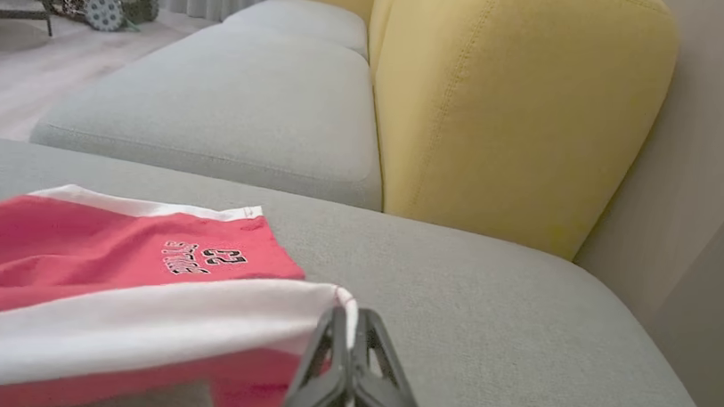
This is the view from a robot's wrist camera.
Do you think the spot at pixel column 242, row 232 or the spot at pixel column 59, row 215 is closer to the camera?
Going with the spot at pixel column 59, row 215.

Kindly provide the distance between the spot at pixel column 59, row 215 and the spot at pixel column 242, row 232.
Somewhere around 0.142 metres.

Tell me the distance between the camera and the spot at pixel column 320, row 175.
The camera is 0.708 metres from the spot at pixel column 320, row 175.

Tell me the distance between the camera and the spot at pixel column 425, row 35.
It's roughly 0.762 metres from the lens.

